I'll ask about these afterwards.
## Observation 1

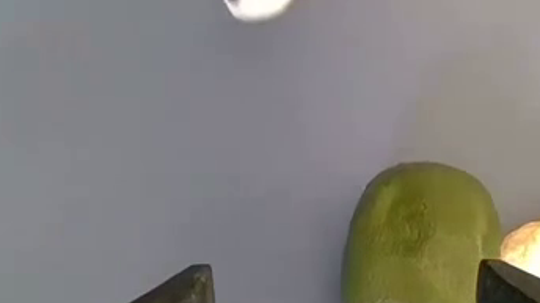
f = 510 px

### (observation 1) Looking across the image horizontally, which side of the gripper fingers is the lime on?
Right

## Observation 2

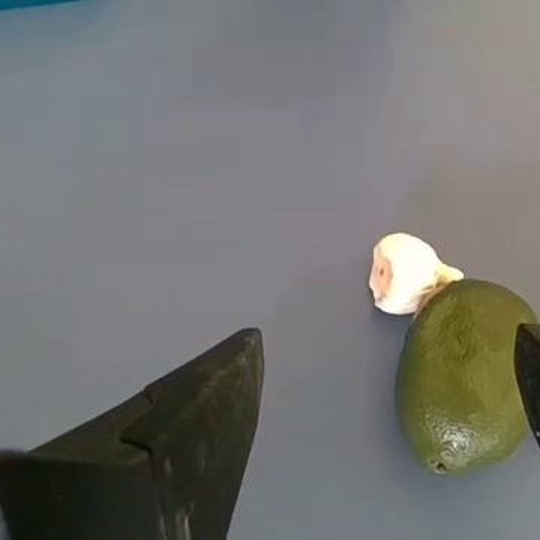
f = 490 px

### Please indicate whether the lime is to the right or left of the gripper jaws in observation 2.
Right

